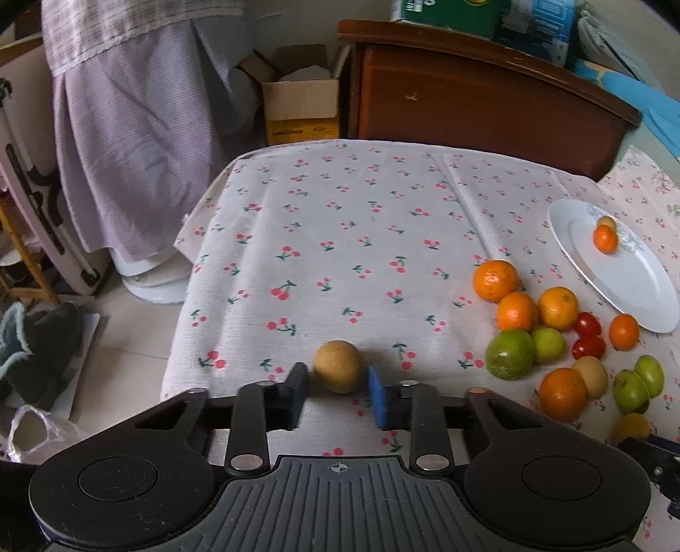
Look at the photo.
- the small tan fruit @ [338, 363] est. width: 2.7 centimetres.
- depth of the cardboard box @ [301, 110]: 45.3 centimetres.
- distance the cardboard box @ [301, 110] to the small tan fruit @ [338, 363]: 45.4 centimetres.
